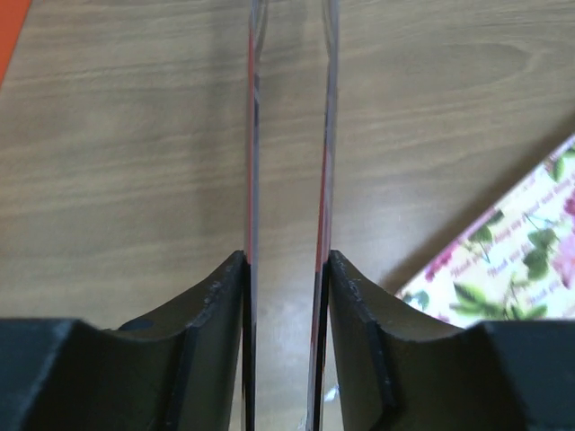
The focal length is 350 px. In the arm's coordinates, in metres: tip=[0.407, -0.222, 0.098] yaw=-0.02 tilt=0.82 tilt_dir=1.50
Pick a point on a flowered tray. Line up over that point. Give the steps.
Flowered tray: at (508, 268)
Spot straight below the gripper: (281, 236)
Error right in the image ≈ 0.158 m
Error up in the image ≈ -0.025 m
Image right, in the arm's axes = (cos(yaw), sin(yaw)) = (cos(-0.02), sin(-0.02)) = (1.000, -0.020)
Image up, in the arm's axes = (-sin(yaw), cos(yaw)) = (0.020, 1.000)
Move = error right · image right + error up · image up = 0.158 · (1.000, -0.020) + (-0.025) · (0.020, 1.000) = (0.158, -0.028) m
Goal = tip + move = (0.407, -0.222) + (0.158, -0.028) = (0.565, -0.250) m
Distance to move = √(0.158² + (-0.028)²) = 0.160 m
Lined up already (within 0.02 m)? 0.160 ≥ 0.02, so no
